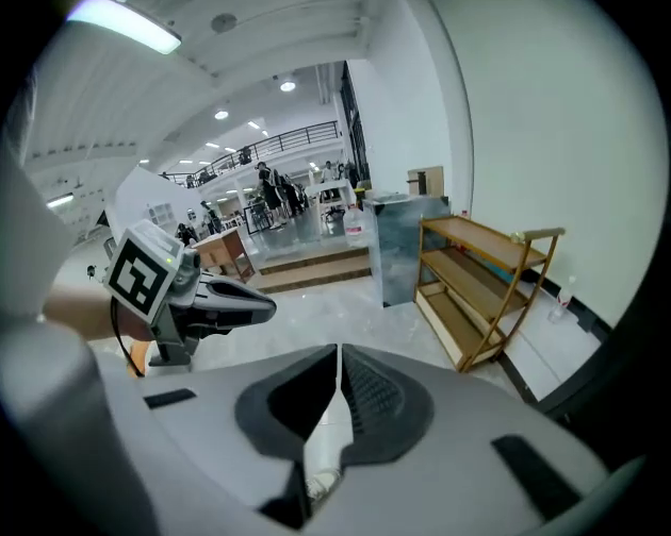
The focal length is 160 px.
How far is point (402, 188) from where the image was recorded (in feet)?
5.548

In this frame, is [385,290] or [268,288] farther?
[268,288]

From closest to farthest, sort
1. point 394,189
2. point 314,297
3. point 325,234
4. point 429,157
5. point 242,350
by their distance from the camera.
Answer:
point 429,157 < point 242,350 < point 314,297 < point 394,189 < point 325,234

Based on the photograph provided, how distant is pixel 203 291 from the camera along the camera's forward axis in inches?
6.60

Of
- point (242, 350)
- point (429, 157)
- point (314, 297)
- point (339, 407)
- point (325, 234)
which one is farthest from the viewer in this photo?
point (325, 234)

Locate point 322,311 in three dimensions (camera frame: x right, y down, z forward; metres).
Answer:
(-0.124, 0.399, 1.458)

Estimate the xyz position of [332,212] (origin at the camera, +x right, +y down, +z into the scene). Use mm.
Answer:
(-69, -1388, 3875)

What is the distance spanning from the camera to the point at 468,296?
61.6 centimetres

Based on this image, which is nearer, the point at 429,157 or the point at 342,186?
the point at 429,157

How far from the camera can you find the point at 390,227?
99.8 cm

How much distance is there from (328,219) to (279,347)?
123.85 inches

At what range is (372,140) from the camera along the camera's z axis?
7.383 feet

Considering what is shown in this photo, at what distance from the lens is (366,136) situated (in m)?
2.458

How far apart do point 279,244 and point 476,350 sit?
9.273 ft

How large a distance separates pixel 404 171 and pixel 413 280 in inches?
47.07

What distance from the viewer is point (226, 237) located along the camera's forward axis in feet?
6.539

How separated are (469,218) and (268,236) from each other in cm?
361.6

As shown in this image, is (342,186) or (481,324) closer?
(481,324)

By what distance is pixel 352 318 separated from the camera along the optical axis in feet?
4.253

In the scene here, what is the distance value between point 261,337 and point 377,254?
1.203 meters

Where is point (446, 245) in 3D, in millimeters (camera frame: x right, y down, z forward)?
(819, -169, 1040)

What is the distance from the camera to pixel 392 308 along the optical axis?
1289 mm

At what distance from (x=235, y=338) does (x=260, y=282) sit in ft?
2.812
